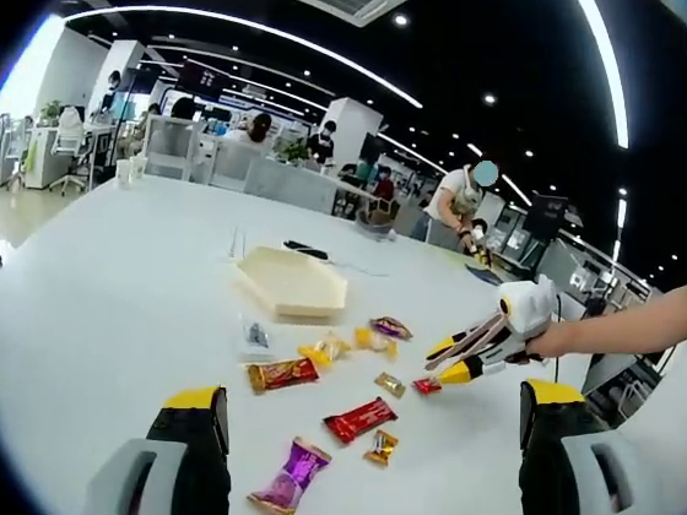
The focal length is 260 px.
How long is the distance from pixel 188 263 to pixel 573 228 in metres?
6.740

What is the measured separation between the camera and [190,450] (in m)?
0.052

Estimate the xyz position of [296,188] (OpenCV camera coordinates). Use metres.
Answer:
(-0.232, -0.335, 1.217)

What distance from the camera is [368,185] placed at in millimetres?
4303

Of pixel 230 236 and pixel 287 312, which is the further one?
pixel 230 236

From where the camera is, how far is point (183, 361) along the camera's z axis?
237mm

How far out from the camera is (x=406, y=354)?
0.414 m

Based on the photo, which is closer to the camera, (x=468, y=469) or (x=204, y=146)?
(x=468, y=469)

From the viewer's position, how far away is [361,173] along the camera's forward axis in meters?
4.103

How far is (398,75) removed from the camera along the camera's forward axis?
3480 millimetres

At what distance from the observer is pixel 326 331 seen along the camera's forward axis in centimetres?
40.1

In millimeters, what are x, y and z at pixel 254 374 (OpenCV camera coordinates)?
(-102, 129, 258)

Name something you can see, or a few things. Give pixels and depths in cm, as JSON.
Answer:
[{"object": "cream hexagonal container", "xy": [292, 283], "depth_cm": 48.9}, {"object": "red candy", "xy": [427, 385], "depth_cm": 33.7}]

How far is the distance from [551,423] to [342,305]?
39.0 centimetres

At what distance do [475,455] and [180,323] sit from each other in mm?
421

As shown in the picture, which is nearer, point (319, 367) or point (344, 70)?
point (319, 367)

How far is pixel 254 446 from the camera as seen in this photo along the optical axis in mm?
183

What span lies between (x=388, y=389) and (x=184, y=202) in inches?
29.12
